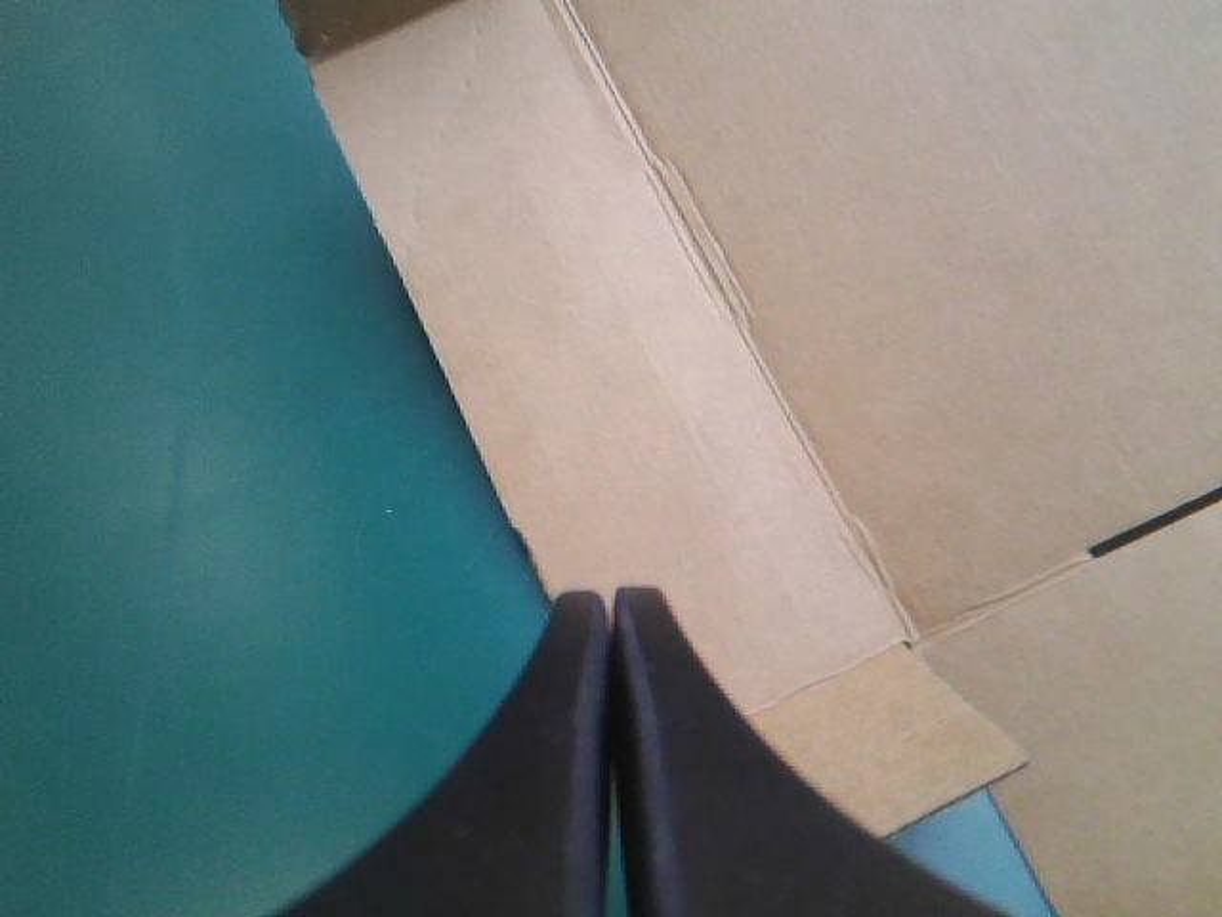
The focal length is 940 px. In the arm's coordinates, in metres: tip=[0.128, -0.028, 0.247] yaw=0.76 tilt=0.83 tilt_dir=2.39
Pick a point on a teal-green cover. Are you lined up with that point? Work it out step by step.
Teal-green cover: pixel (193, 480)
Spot straight below the gripper: (661, 794)
Gap right in the image ≈ -0.172 m
Gap up in the image ≈ 0.119 m
Image right, in the arm's axes = (cos(yaw), sin(yaw)) = (cos(0.76), sin(0.76)) = (0.725, 0.689)
Image up, in the arm's axes = (-sin(yaw), cos(yaw)) = (-0.689, 0.725)
Move = gap right * image right + gap up * image up = -0.172 * (0.725, 0.689) + 0.119 * (-0.689, 0.725) = (-0.207, -0.032) m
New position = tip + move = (0.128, -0.028) + (-0.207, -0.032) = (-0.079, -0.060) m
Distance to move = sqrt((-0.207)^2 + (-0.032)^2) = 0.209 m
Lined up (within 0.02 m)? 0.209 >= 0.02, so no
